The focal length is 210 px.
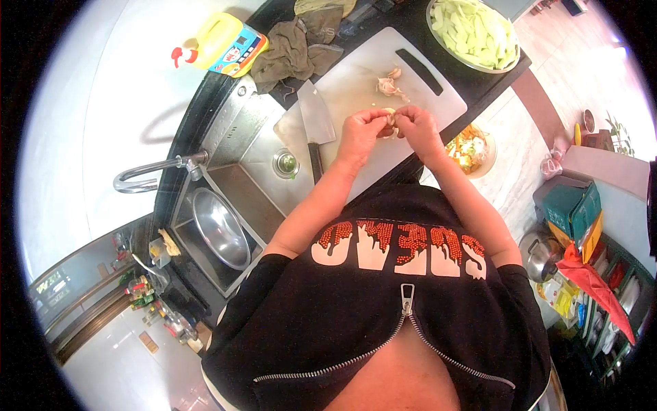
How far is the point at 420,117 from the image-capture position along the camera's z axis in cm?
32.1

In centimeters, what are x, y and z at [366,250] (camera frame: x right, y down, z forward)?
(2.7, 4.6, 22.6)

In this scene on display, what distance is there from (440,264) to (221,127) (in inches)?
26.67

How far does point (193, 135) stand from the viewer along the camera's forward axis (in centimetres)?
56.8

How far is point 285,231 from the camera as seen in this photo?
0.344 m

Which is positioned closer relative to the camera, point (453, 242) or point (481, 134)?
point (453, 242)

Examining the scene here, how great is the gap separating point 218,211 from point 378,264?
2.913ft

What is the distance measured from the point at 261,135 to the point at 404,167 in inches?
21.84

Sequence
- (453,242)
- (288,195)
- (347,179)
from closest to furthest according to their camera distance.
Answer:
1. (453,242)
2. (347,179)
3. (288,195)

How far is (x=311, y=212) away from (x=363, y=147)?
13.5 cm

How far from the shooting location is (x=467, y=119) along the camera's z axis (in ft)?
1.281

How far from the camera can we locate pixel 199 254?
836 mm

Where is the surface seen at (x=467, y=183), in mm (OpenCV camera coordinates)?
(206, -40, 300)

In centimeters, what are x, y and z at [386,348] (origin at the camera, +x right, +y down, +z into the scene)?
(4.1, 12.7, 15.8)

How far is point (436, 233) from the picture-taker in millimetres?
233

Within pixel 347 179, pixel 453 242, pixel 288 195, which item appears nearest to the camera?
pixel 453 242

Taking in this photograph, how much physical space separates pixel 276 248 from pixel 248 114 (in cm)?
47.7

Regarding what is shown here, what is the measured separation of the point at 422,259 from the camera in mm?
210

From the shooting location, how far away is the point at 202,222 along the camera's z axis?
2.672 ft

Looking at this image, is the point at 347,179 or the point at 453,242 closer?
the point at 453,242

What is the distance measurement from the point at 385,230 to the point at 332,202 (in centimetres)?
12.5

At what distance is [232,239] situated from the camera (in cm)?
83.8
